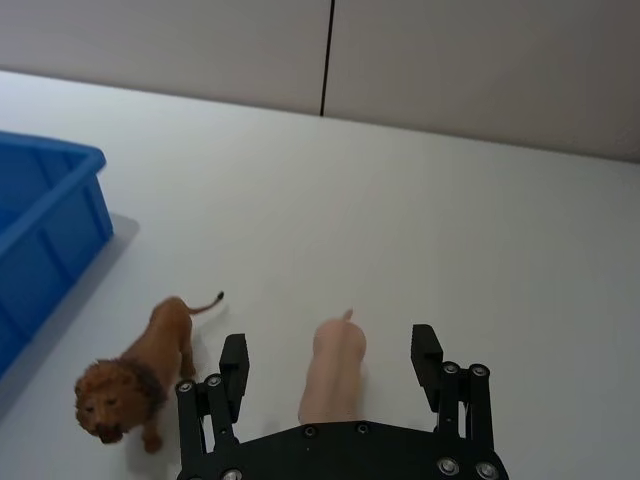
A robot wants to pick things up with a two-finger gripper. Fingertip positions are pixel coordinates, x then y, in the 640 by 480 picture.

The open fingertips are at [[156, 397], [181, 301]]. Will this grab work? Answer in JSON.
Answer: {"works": false, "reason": "finger_hits_object"}

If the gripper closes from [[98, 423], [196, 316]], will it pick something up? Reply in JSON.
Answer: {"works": false, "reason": "finger_hits_object"}

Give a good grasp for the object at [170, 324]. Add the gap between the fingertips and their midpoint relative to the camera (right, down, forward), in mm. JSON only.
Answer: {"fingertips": [[105, 355], [200, 380]], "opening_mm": 51, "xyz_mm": [-83, 64, 195]}

